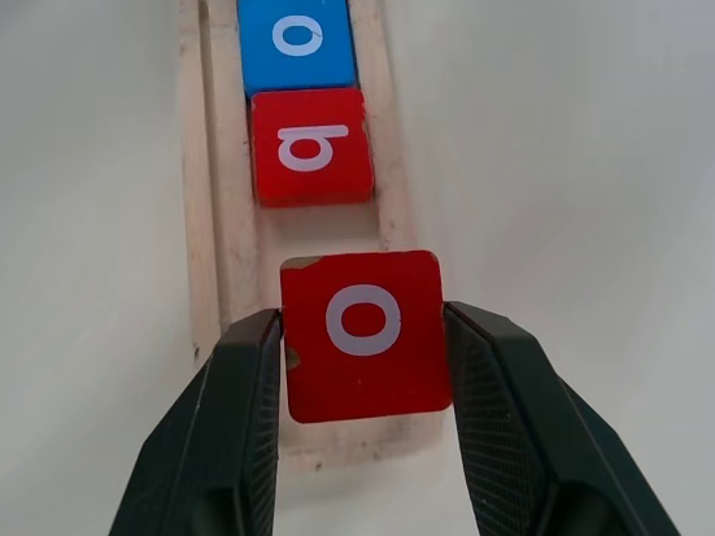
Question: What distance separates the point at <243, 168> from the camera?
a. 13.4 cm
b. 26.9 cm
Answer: a.

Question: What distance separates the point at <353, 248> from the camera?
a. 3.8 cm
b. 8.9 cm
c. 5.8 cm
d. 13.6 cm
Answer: d.

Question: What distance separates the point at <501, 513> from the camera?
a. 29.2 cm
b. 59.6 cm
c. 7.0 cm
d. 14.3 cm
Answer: c.

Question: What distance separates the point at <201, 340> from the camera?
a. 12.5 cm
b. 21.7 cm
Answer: a.

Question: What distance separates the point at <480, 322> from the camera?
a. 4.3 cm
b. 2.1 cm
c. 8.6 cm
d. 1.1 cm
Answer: c.

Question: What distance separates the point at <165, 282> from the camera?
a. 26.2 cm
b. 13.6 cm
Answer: b.

